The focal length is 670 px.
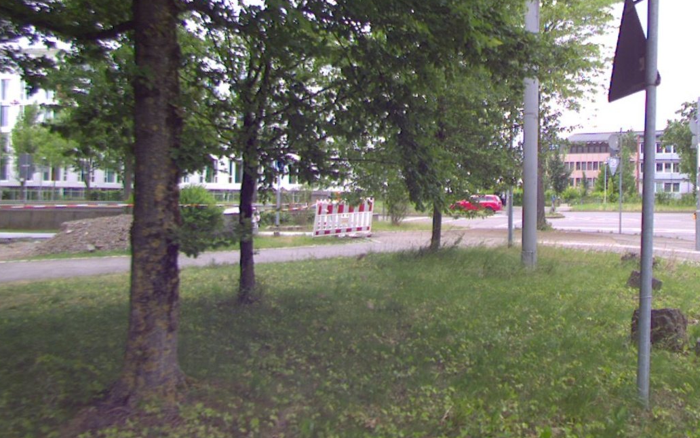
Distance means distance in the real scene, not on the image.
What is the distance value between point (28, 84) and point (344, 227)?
1354 centimetres

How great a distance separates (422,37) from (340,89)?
1859 mm

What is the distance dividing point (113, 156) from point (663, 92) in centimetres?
2767

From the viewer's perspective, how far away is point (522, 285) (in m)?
8.86

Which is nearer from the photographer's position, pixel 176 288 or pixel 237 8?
pixel 237 8

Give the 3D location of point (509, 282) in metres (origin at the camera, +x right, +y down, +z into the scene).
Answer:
(2.19, 0.83, 9.09)

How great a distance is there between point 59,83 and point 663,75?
2573cm

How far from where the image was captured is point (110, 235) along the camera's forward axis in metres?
16.3

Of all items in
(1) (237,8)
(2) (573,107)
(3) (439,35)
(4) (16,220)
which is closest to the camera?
(1) (237,8)

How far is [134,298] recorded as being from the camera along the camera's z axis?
349 inches

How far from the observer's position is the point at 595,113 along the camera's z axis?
24.4 metres

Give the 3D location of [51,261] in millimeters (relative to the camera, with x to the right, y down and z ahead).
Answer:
(-5858, 777, 14423)

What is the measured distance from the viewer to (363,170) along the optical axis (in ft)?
26.8

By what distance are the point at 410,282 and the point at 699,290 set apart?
3908 mm

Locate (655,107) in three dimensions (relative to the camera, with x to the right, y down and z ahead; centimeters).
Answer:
(200, -70, 416)

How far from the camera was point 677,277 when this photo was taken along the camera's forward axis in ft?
31.5

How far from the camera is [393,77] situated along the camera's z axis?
6172 millimetres

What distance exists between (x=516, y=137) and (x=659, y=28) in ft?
24.7

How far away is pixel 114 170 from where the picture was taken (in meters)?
28.2

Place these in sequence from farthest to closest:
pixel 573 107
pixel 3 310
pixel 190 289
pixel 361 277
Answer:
pixel 573 107
pixel 361 277
pixel 190 289
pixel 3 310

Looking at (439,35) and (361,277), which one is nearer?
(439,35)

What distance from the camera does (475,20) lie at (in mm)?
4888

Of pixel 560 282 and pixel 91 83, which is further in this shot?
pixel 91 83
